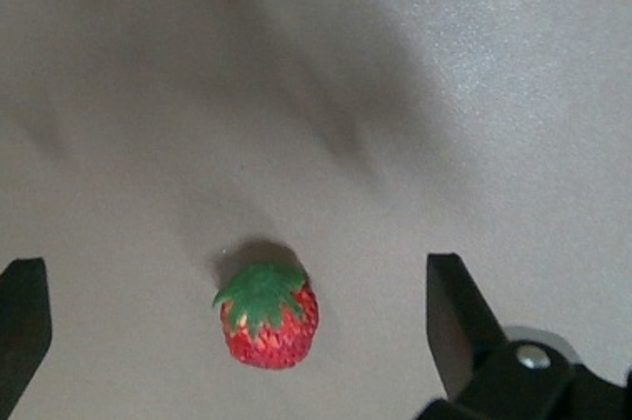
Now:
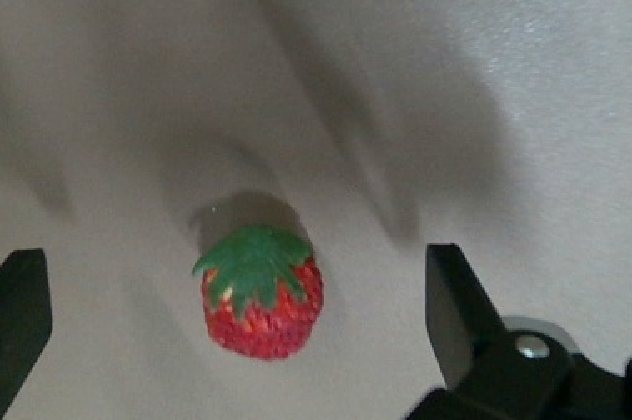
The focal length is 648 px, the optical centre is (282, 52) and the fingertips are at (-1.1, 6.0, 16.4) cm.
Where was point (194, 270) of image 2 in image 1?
[214, 303]
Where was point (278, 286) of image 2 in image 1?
[283, 310]
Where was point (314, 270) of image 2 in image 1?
[310, 294]
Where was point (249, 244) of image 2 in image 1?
[256, 278]
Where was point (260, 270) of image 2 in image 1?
[267, 299]
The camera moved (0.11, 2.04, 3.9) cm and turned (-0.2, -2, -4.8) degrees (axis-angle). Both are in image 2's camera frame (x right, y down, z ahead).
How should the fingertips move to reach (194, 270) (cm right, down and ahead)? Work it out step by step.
Same point in image 1: (214, 303)
Lens distortion: small
Without the rotation = (214, 303) rotated by (0.2, 2, 4.8) degrees = (216, 294)
Parallax in y = 294 − 270 = 24 px
Pixels from centre = 294 − 52 = 242 px
Depth = (focal length × move down − pixels from centre × move ahead) / parallax = (648 × 2.04 − 242 × 3.9) / 24 = (1321.92 − 943.8) / 24 = 378.12 / 24 = 15.8 cm
Right of the camera = (x − centre x) × depth / focal length = (194 − 282) × 15.8 / 648 = -2.1 cm
Down from the camera = (y − centre y) × depth / focal length = (270 − 52) × 15.8 / 648 = 5.3 cm
From the fingertips = (right, down, depth) − fingertips = (-2.1, 5.3, 15.8) − (-1.1, 6.0, 16.4) = (-1.0, -0.7, -0.6) cm
If I closed now, would that point be between the fingertips? yes
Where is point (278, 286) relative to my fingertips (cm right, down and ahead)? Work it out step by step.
Same point in image 1: (283, 310)
Lens distortion: small
Without the rotation = (283, 310) rotated by (0.2, 2, 4.8) degrees = (284, 308)
Parallax in y = 308 − 286 = 22 px
Pixels from centre = 308 − 52 = 256 px
Depth = (focal length × move down − pixels from centre × move ahead) / parallax = (648 × 2.04 − 256 × 3.9) / 22 = (1321.92 − 998.4) / 22 = 323.52 / 22 = 14.7 cm
Right of the camera = (x − centre x) × depth / focal length = (278 − 282) × 14.7 / 648 = -0.1 cm
Down from the camera = (y − centre y) × depth / focal length = (286 − 52) × 14.7 / 648 = 5.3 cm
From the fingertips = (right, down, depth) − fingertips = (-0.1, 5.3, 14.7) − (-1.1, 6.0, 16.4) = (1.0, -0.7, -1.7) cm
If I closed now, would that point be between the fingertips? yes
